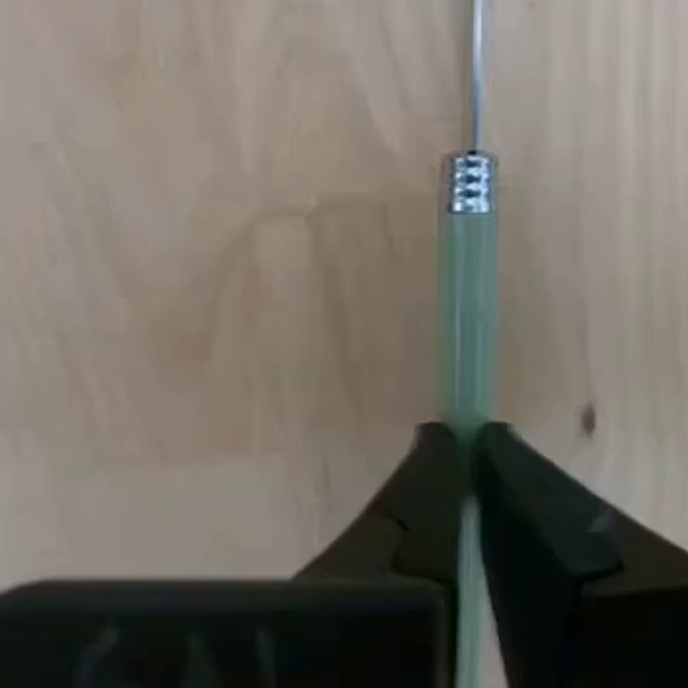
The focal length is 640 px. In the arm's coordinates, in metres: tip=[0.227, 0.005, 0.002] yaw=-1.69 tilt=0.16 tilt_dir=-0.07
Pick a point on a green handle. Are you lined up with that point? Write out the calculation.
Green handle: at (462, 386)
Spot straight below the gripper: (461, 424)
Gap right in the image ≈ 0.000 m
Gap up in the image ≈ 0.008 m
Image right, in the arm's axes = (cos(yaw), sin(yaw)) = (cos(-1.69), sin(-1.69)) = (-0.119, -0.993)
Image up, in the arm's axes = (-sin(yaw), cos(yaw)) = (0.993, -0.119)
Move = gap right × image right + gap up × image up = 0.000 × (-0.119, -0.993) + 0.008 × (0.993, -0.119) = (0.008, -0.001) m
Goal = tip + move = (0.227, 0.005) + (0.008, -0.001) = (0.235, 0.004) m
Length of the move = √(0.008² + (-0.001)²) = 0.008 m
Lined up (within 0.02 m)? 0.008 < 0.02, so yes
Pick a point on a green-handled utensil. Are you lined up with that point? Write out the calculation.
Green-handled utensil: at (462, 308)
Spot straight below the gripper: (461, 424)
Gap right in the image ≈ 0.000 m
Gap up in the image ≈ 0.022 m
Image right, in the arm's axes = (cos(yaw), sin(yaw)) = (cos(-1.69), sin(-1.69)) = (-0.119, -0.993)
Image up, in the arm's axes = (-sin(yaw), cos(yaw)) = (0.993, -0.119)
Move = gap right × image right + gap up × image up = 0.000 × (-0.119, -0.993) + 0.022 × (0.993, -0.119) = (0.022, -0.003) m
Goal = tip + move = (0.227, 0.005) + (0.022, -0.003) = (0.249, 0.002) m
Length of the move = √(0.022² + (-0.003)²) = 0.022 m
Lined up (within 0.02 m)? 0.022 ≥ 0.02, so no
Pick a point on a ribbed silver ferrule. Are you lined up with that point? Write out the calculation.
Ribbed silver ferrule: at (470, 182)
Spot straight below the gripper: (461, 424)
Gap right in the image ≈ 0.001 m
Gap up in the image ≈ 0.045 m
Image right, in the arm's axes = (cos(yaw), sin(yaw)) = (cos(-1.69), sin(-1.69)) = (-0.119, -0.993)
Image up, in the arm's axes = (-sin(yaw), cos(yaw)) = (0.993, -0.119)
Move = gap right × image right + gap up × image up = 0.001 × (-0.119, -0.993) + 0.045 × (0.993, -0.119) = (0.045, -0.006) m
Goal = tip + move = (0.227, 0.005) + (0.045, -0.006) = (0.272, -0.001) m
Length of the move = √(0.045² + (-0.006)²) = 0.045 m
Lined up (within 0.02 m)? 0.045 ≥ 0.02, so no
